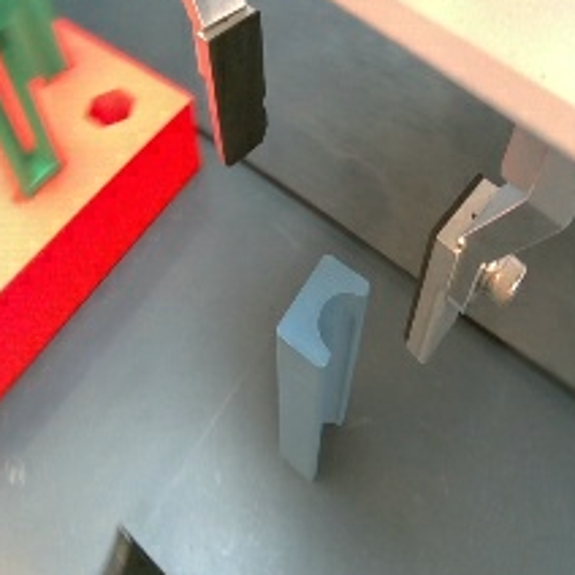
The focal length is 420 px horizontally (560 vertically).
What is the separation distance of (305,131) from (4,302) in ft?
0.71

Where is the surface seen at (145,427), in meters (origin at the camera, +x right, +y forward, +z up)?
(-0.086, 0.256, -0.063)

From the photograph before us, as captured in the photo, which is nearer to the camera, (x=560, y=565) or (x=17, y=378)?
(x=560, y=565)

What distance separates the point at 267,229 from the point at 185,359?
101mm

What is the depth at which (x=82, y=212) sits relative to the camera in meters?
0.27

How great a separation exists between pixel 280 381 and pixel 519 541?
154mm

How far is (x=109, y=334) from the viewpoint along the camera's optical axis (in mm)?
287

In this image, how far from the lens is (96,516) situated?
0.23 m

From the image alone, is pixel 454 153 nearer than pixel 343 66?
Yes

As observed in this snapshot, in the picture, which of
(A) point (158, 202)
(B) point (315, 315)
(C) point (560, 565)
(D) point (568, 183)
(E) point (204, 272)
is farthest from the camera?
(A) point (158, 202)

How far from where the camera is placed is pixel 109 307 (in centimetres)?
29.7

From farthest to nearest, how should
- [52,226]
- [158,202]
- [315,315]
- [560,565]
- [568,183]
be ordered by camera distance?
[158,202] → [52,226] → [560,565] → [315,315] → [568,183]

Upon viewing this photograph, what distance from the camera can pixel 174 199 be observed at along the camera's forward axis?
34.6 centimetres

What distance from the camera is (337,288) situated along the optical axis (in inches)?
7.01

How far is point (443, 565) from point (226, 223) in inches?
9.01

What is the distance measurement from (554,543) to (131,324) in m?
0.28

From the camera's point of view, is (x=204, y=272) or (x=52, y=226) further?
(x=204, y=272)

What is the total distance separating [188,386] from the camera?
0.27 meters

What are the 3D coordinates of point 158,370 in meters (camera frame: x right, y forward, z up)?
(-0.083, 0.274, -0.040)

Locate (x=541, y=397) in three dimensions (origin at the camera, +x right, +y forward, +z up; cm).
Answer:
(16.4, 26.3, -5.3)

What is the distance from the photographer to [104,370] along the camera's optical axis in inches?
10.81

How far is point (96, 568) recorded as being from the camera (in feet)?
0.72

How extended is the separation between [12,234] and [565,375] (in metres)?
0.35
